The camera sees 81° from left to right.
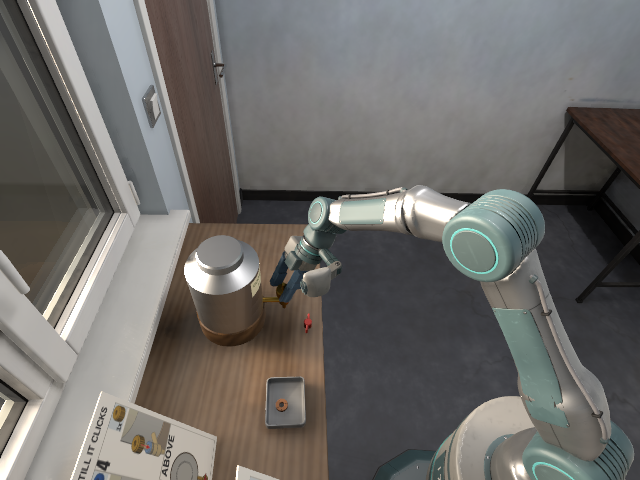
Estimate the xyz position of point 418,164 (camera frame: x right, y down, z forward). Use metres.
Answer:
(0.657, -0.503, 2.517)

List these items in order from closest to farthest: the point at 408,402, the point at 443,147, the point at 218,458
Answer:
the point at 218,458 → the point at 408,402 → the point at 443,147

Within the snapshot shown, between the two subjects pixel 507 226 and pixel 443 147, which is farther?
pixel 443 147

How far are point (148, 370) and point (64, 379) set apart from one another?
7.41 inches

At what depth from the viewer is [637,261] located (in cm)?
243.3

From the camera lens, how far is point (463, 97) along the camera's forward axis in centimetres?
218.8

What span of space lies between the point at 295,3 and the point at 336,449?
204.6 centimetres

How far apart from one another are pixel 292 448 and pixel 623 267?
2.555m

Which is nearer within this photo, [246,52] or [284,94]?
[246,52]

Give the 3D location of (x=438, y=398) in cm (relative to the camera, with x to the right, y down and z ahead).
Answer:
(55.4, 74.2, 176.6)

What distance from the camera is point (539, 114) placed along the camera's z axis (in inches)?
89.82

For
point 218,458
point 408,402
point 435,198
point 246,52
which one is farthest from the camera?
point 246,52

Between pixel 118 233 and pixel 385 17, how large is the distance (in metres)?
1.639

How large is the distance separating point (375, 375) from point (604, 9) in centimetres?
213.9

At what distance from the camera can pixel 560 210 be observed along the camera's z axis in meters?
2.765

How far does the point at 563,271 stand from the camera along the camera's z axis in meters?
2.353

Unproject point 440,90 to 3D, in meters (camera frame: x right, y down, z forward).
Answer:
(0.688, -0.853, 2.154)

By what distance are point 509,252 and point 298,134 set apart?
2.003 meters

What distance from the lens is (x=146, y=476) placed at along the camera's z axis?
645 millimetres

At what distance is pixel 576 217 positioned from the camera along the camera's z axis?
271.9 cm

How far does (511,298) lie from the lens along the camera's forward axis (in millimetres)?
526

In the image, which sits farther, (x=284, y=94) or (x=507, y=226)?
(x=284, y=94)

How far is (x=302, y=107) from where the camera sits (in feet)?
7.223
